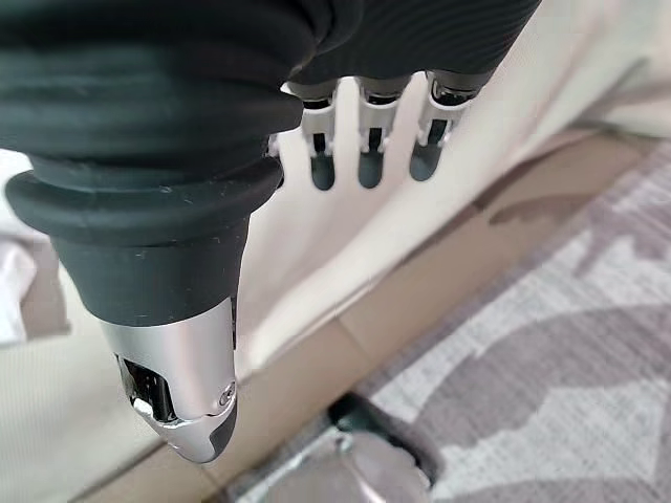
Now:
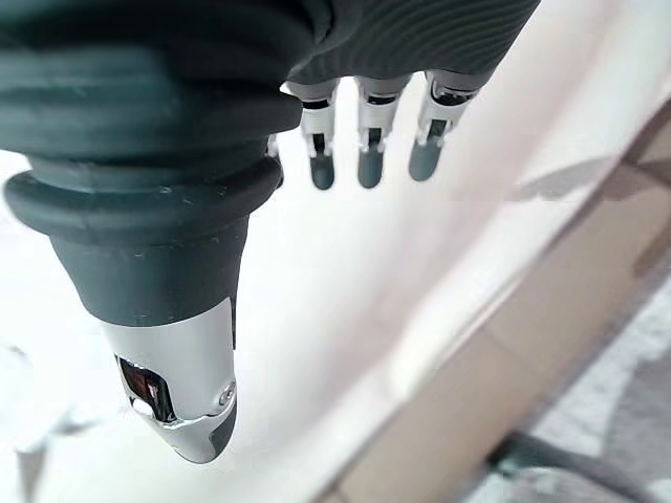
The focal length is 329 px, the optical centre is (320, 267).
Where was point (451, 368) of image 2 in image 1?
[304, 346]
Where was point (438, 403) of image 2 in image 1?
[287, 373]
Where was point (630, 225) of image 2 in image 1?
[469, 256]
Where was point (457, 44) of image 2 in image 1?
on the gripper
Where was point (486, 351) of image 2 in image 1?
[336, 336]
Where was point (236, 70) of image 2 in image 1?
on the gripper
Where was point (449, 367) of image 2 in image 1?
[303, 344]
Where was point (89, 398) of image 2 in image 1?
out of view
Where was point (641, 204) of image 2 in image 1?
[481, 241]
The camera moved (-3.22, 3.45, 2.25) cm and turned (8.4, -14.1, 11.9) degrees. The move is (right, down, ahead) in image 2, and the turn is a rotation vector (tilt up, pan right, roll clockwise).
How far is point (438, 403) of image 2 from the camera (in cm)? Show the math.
In image 1: (287, 373)
Lens distortion: small
With the camera's turn undone = (287, 373) rotated by (-8.4, 14.1, -11.9) degrees = (398, 427)
Disparity in x = 398 - 438 = -40 px
Pixels from centre = 398 - 320 = 78 px
Depth = (focal length × move right - pixels from centre × move ahead) / disparity = (329 × (-3.22) - 78 × 2.25) / (-40) = (-1059.38 - 175.5) / (-40) = -1234.88 / (-40) = 30.9 cm
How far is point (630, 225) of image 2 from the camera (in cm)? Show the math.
In image 1: (469, 256)
Lens distortion: small
With the camera's turn undone = (469, 256) rotated by (-8.4, 14.1, -11.9) degrees = (579, 262)
Disparity in x = 579 - 630 = -51 px
Pixels from centre = 579 - 320 = 259 px
Depth = (focal length × move right - pixels from centre × move ahead) / disparity = (329 × (-3.22) - 259 × 2.25) / (-51) = (-1059.38 - 582.75) / (-51) = -1642.13 / (-51) = 32.2 cm
